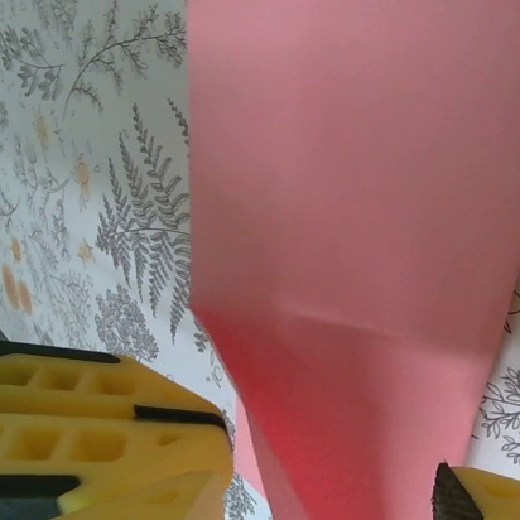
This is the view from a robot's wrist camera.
To bring the fingertips to the pink-red paper @ (374,135), the gripper must move 1.1 centimeters to the right, 5.8 centimeters up and 5.4 centimeters forward.
